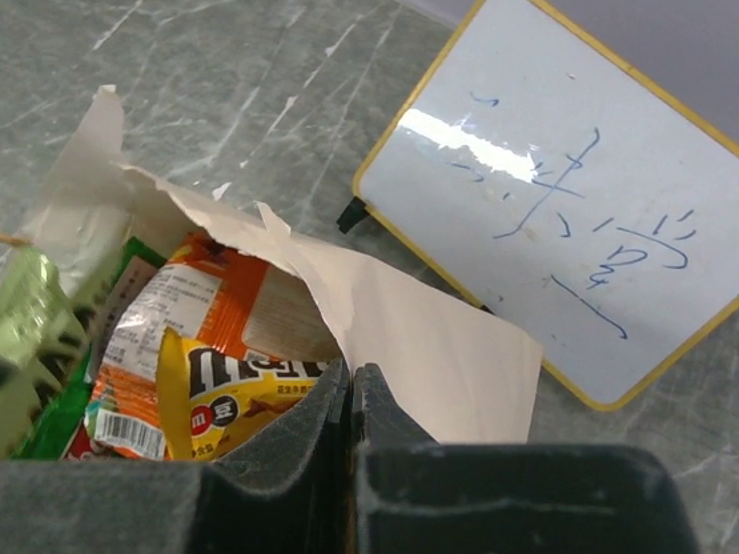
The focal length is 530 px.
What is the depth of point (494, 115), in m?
0.417
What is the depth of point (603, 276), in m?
0.409
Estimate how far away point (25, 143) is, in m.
0.539
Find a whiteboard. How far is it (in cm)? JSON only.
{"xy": [535, 168], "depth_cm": 41.3}
